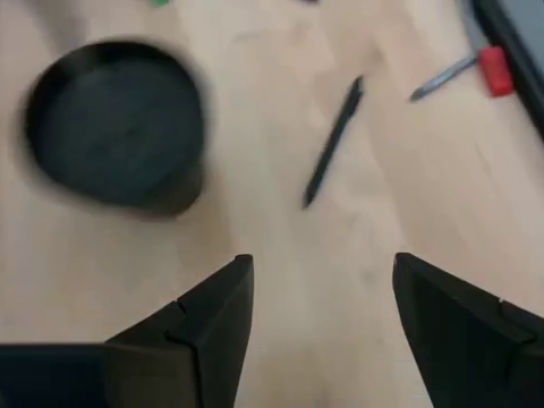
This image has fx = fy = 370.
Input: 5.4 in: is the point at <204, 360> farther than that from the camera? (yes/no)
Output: no
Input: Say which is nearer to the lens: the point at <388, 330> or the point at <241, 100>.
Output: the point at <388, 330>
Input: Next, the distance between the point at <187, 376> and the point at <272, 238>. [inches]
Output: 9.8 in
